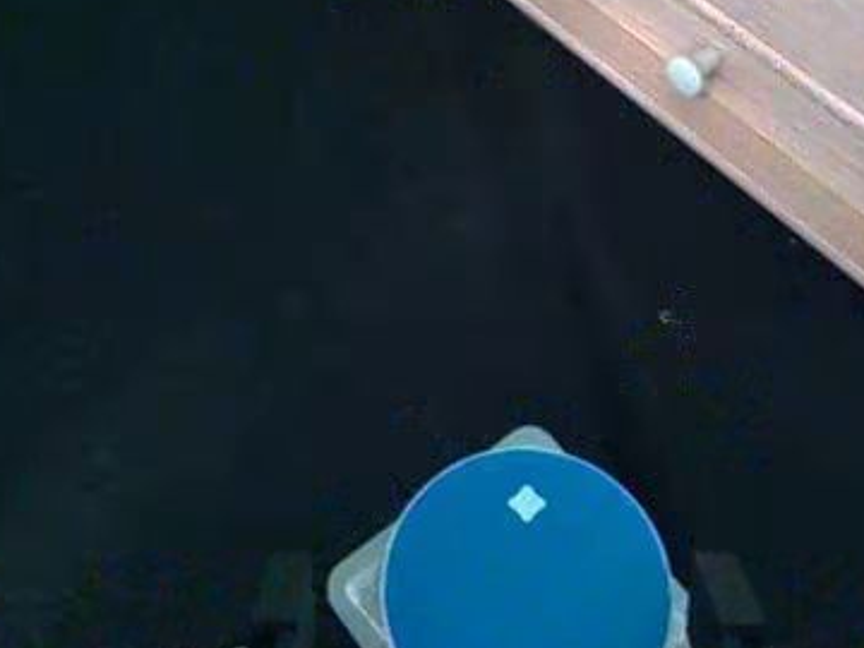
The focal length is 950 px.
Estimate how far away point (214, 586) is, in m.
0.223
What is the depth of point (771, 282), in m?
0.268
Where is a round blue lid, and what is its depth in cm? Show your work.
Position in the image: (526, 567)
Edge pixels: (382, 600), (668, 600)
Size in the image = 668 - 382 = 286 px
Physical size ~ 5.2 cm
Distance = focal length * physical size / size in the image = 950 * 5.2 / 286 = 17.3 cm
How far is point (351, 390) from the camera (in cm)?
24.9
